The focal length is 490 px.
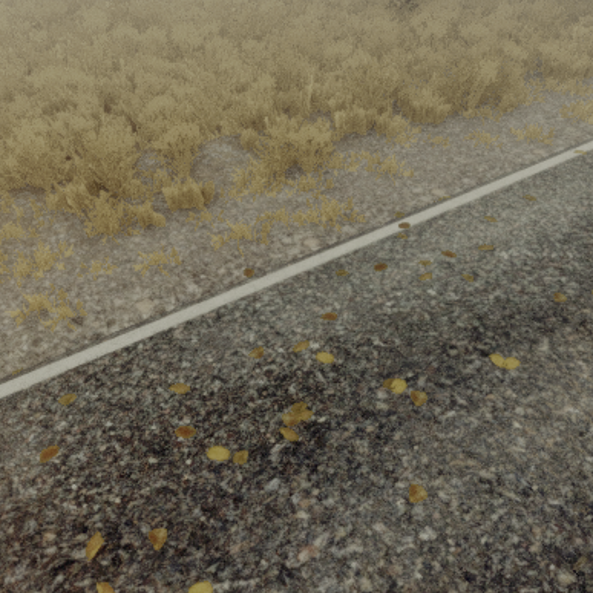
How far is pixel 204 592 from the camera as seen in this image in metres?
2.64

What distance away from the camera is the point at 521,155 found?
7334 mm

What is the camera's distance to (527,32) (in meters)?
10.9

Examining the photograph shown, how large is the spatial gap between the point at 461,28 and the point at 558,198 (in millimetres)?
5952

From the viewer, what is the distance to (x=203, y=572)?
8.98ft

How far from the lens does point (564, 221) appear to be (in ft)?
19.0

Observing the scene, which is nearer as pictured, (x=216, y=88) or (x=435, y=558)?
(x=435, y=558)

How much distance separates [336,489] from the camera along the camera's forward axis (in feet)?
10.4

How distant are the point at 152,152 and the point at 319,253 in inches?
137

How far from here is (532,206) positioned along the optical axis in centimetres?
605

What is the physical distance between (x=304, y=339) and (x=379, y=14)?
31.6 ft

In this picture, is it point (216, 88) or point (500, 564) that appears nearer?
point (500, 564)

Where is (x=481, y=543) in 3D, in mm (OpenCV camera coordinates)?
(1149, 1546, 2950)

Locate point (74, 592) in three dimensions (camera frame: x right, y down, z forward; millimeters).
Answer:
(-1308, 1741, 2627)

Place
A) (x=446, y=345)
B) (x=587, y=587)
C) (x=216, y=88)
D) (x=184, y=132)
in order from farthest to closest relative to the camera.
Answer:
(x=216, y=88), (x=184, y=132), (x=446, y=345), (x=587, y=587)

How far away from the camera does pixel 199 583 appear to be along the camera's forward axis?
2.67 metres

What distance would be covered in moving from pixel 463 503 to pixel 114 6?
463 inches

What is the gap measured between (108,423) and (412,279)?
3123mm

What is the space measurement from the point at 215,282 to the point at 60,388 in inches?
73.4

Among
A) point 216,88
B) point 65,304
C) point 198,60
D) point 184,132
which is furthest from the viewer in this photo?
point 198,60

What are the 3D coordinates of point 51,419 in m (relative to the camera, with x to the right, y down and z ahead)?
(-1.89, 0.95, 3.58)

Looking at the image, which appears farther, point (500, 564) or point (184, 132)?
point (184, 132)

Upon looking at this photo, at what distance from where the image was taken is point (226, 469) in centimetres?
328
